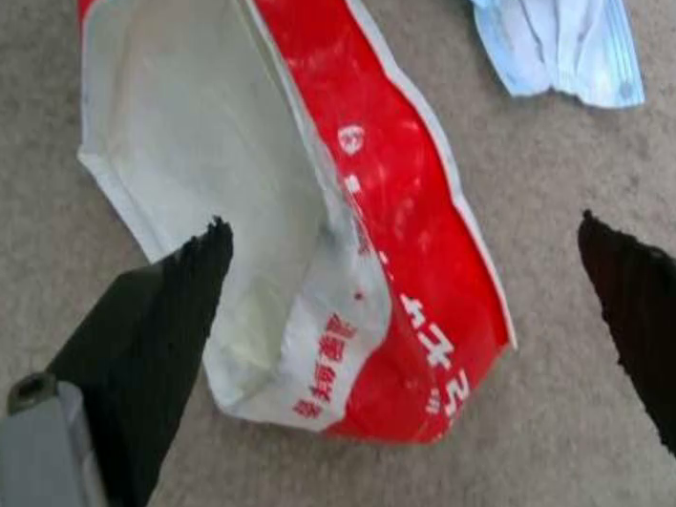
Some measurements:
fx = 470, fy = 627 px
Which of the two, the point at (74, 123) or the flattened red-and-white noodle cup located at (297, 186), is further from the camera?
I'd go with the point at (74, 123).
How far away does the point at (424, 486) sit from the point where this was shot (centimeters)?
About 15.3 cm from the camera.
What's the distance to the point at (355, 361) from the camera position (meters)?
Looks like 0.129 m.
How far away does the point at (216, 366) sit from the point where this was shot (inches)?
Approximately 5.4 in.
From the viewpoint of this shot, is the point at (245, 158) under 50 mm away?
no
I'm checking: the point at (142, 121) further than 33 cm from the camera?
no
